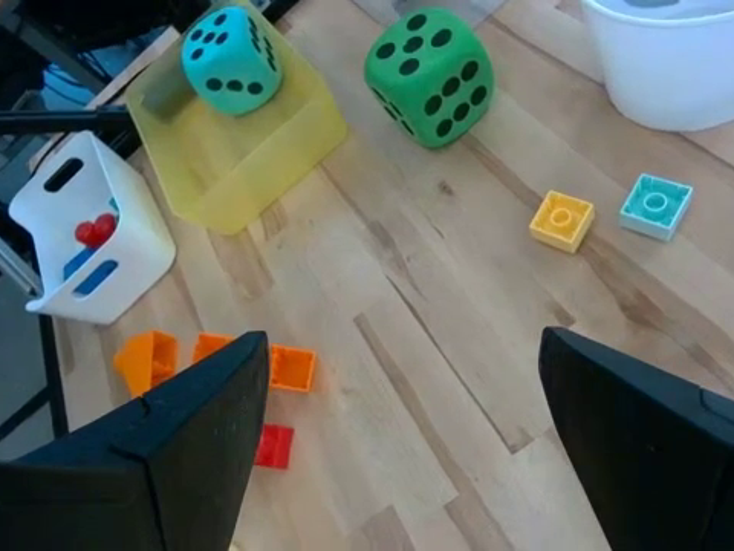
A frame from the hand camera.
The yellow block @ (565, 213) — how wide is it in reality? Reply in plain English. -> My estimate is 0.035 meters.
